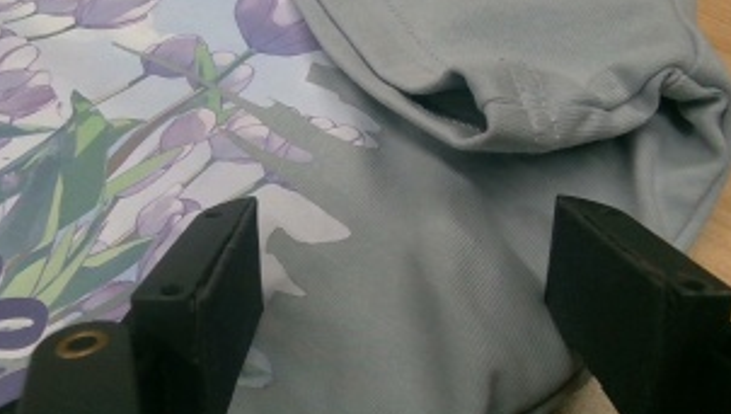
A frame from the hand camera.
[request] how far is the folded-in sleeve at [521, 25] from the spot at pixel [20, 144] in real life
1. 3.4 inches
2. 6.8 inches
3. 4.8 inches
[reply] 3.
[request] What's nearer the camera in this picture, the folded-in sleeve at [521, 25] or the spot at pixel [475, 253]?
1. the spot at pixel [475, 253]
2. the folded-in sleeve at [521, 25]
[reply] 1.
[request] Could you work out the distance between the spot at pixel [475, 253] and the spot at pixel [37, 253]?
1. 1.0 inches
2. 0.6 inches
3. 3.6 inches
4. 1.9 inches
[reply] 3.
